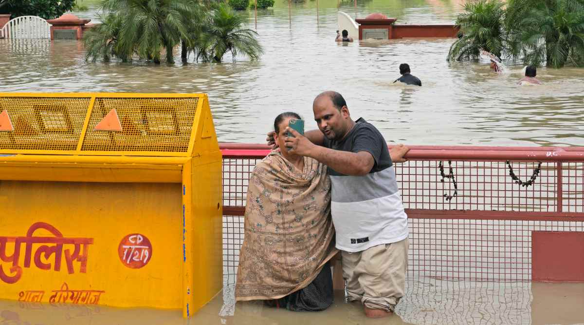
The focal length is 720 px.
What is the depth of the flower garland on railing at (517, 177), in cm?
471.9
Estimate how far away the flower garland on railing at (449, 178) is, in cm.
481.6
